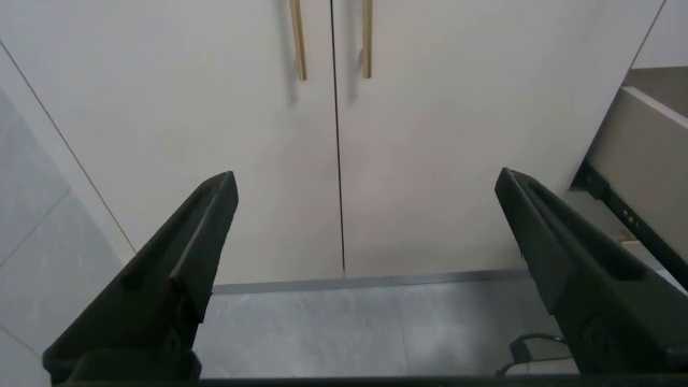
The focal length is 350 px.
Find the distance between the surface at (562,36) and the camera.
a: 44 centimeters
b: 21 centimeters
c: 92 centimeters
a
Need the closer of the surface at (303,273) and the surface at (65,263) to the camera.
a: the surface at (303,273)
b: the surface at (65,263)
b
Distance, the surface at (644,228) to the surface at (223,143)?
a: 62 centimeters
b: 123 centimeters
c: 246 centimeters
d: 31 centimeters
a
From the camera's viewpoint, is the surface at (368,358) closer in than the surface at (644,228)?
a: Yes
b: No
b
Say how much deeper the surface at (223,143) sits than the surface at (77,31).
a: 7 centimeters
b: 35 centimeters
c: 20 centimeters
d: 11 centimeters
d
How far are the surface at (65,263) and the surface at (77,31) from each other?
a: 35 centimeters
b: 64 centimeters
c: 19 centimeters
a
